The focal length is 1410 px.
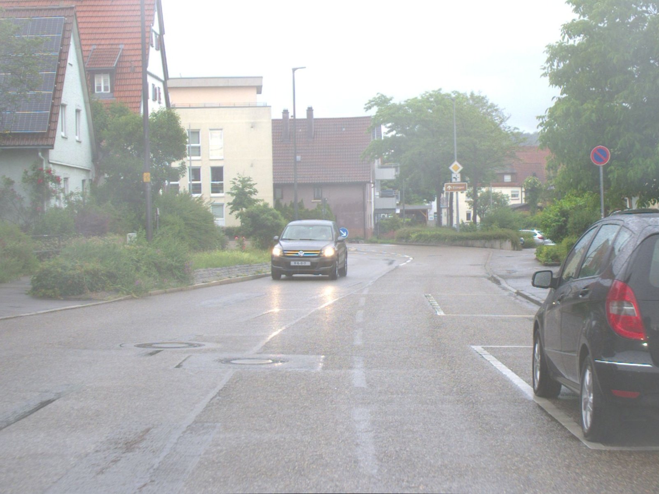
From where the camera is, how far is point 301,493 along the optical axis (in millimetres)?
8007

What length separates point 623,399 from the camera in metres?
9.35

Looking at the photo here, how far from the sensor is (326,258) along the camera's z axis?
125 ft

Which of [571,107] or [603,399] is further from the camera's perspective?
[571,107]

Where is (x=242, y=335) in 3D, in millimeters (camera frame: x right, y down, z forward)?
(-1150, 1158, 18638)

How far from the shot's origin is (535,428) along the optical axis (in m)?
10.5

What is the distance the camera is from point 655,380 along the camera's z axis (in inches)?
366

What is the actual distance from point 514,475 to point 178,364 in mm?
6674

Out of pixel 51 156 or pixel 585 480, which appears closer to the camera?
pixel 585 480

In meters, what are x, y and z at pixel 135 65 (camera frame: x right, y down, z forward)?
(-8.72, -8.12, 63.48)

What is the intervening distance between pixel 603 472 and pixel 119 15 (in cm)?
5868

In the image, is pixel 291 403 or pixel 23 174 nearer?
pixel 291 403

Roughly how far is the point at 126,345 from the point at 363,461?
818cm

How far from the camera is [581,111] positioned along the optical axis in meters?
36.1

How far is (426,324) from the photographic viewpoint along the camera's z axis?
20882 millimetres

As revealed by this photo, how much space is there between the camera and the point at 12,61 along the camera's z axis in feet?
125

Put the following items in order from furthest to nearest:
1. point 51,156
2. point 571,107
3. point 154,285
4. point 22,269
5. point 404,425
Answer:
point 51,156, point 571,107, point 22,269, point 154,285, point 404,425

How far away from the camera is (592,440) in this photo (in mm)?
9624

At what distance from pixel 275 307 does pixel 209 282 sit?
24.9 ft

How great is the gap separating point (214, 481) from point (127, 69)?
5617cm

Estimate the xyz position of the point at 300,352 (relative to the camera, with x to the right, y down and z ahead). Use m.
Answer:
(-0.33, 1.21, 16.22)

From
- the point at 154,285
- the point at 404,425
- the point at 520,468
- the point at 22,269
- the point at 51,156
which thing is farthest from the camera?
the point at 51,156

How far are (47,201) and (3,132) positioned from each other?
260 centimetres
